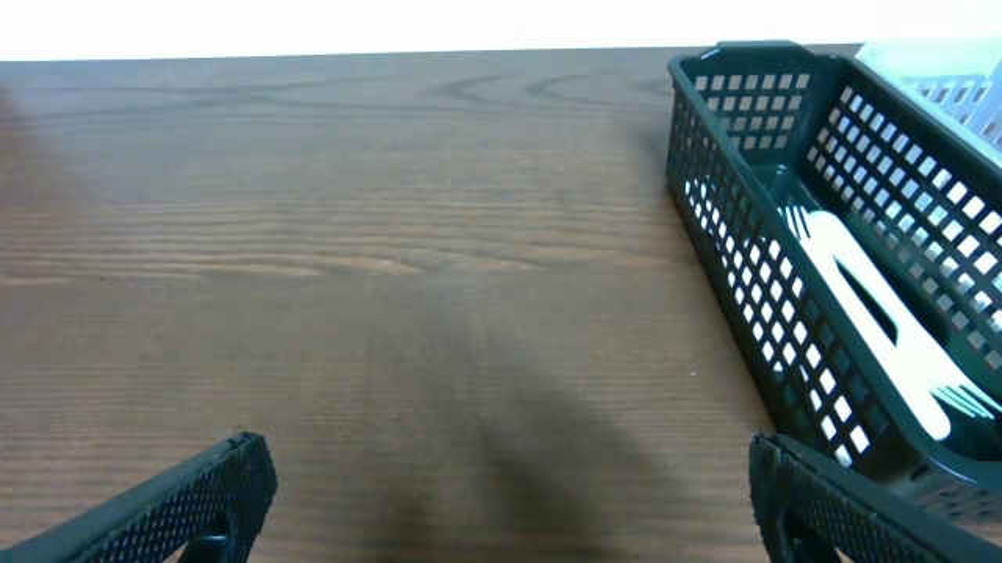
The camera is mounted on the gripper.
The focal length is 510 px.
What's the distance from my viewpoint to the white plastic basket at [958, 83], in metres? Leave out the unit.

0.354

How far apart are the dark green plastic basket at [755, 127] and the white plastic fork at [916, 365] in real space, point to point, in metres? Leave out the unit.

0.195

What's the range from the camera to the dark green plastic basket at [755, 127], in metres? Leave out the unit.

0.370

